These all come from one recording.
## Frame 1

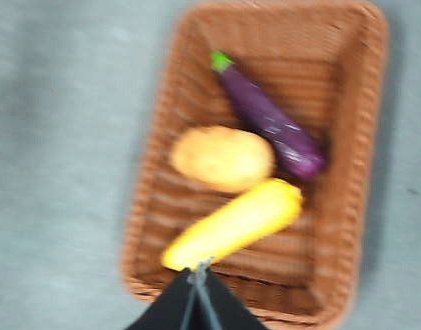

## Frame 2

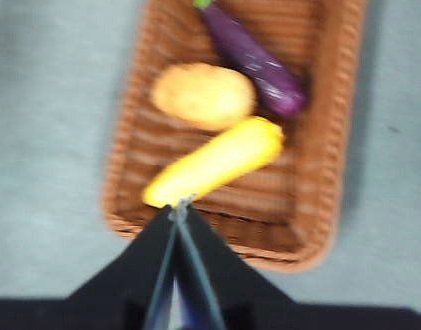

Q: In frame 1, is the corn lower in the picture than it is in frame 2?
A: Yes.
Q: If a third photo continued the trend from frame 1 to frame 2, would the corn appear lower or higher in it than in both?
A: Higher.
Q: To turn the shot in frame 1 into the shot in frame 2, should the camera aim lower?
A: Yes.
